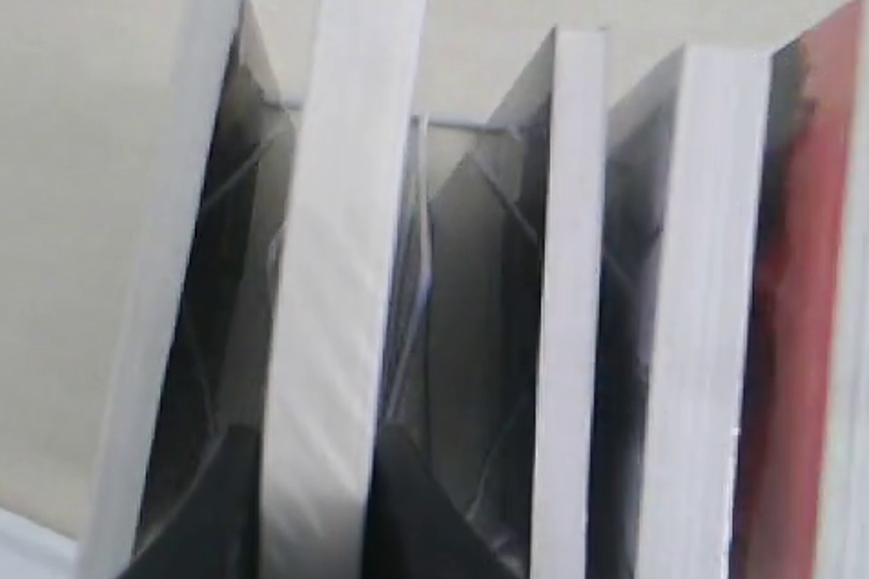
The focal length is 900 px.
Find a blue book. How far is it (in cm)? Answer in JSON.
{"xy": [345, 181], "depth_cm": 9.7}
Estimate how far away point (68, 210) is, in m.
0.414
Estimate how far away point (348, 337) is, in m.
0.096
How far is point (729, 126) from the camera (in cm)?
18.4
